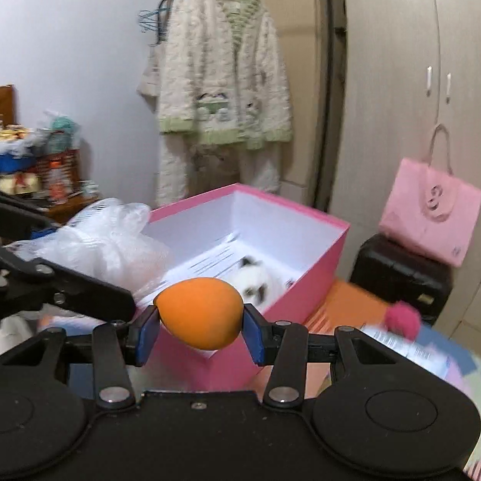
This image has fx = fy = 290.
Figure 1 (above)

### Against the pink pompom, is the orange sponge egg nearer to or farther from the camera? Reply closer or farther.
closer

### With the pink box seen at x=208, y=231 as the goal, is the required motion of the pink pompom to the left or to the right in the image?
left

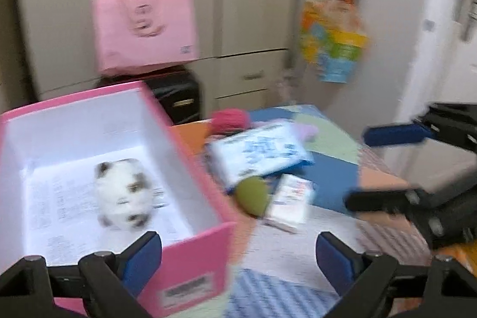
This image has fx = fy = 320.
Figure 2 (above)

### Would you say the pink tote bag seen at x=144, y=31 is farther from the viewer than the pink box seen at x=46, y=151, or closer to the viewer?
farther

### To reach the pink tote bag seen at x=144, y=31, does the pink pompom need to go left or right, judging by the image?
left

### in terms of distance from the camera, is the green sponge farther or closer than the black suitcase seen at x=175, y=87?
closer

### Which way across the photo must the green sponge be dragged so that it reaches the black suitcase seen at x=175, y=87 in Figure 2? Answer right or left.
left

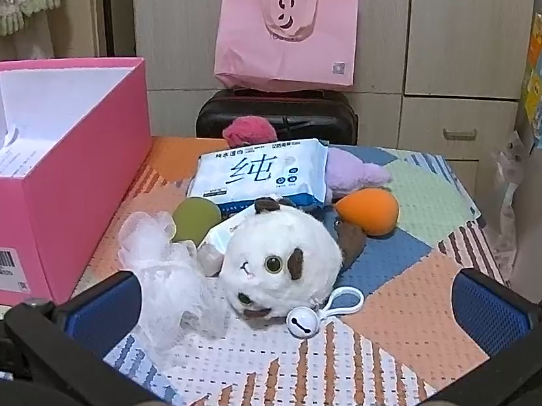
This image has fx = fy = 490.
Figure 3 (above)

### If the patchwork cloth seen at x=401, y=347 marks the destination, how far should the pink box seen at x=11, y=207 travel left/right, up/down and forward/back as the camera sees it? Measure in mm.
right by 245mm; down by 92mm; forward by 31mm

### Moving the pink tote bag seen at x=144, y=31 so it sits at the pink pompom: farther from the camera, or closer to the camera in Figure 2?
closer

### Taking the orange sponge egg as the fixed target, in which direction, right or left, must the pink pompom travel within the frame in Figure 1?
left

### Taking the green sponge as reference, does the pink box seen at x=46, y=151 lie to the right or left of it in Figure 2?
left

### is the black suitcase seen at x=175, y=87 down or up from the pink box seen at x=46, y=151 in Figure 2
up

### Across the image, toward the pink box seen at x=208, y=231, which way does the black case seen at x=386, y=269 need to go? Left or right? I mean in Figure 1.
left

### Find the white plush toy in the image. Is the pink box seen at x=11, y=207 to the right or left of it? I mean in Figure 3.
left

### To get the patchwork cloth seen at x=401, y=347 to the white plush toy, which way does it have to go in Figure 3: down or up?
up

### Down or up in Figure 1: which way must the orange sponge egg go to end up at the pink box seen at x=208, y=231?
up

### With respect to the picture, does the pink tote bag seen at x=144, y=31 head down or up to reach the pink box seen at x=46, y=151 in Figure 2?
down

